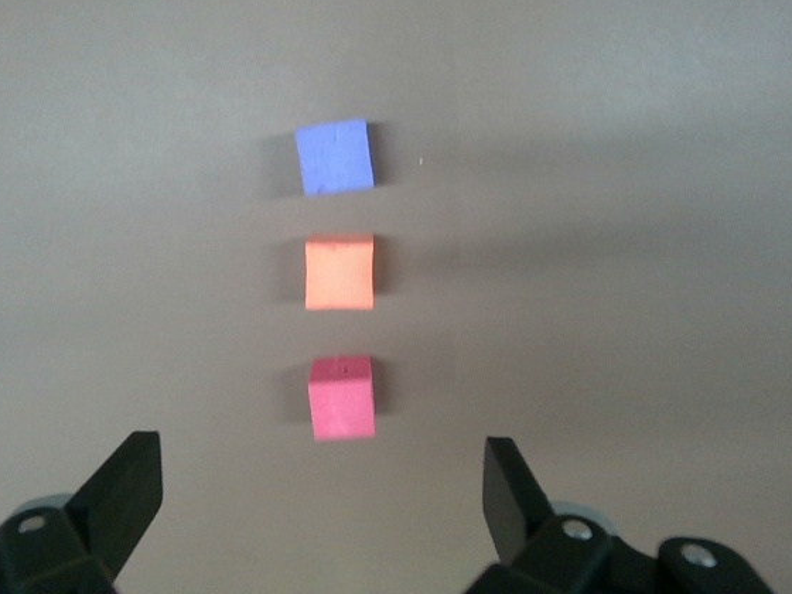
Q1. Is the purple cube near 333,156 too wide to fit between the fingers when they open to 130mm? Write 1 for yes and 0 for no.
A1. 0

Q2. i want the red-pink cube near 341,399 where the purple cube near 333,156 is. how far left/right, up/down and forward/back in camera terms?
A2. left: 6mm, up: 223mm and back: 48mm

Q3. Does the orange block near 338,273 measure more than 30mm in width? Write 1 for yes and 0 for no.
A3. 1

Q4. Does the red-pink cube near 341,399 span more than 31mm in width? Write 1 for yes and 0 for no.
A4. 1

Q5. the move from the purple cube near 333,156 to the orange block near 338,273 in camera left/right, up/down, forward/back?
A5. right: 4mm, down: 102mm and forward: 24mm

